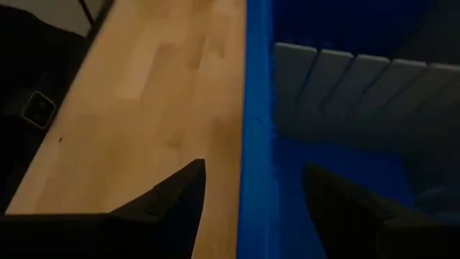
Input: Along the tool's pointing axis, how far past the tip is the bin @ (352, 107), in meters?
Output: 0.169 m
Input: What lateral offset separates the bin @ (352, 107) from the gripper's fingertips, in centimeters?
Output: 13.1 cm to the right
